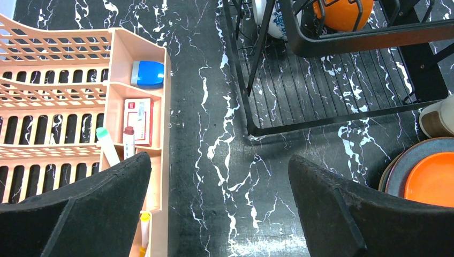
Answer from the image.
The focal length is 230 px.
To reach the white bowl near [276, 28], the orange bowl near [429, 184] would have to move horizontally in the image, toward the left.
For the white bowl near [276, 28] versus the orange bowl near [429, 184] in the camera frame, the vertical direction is up.
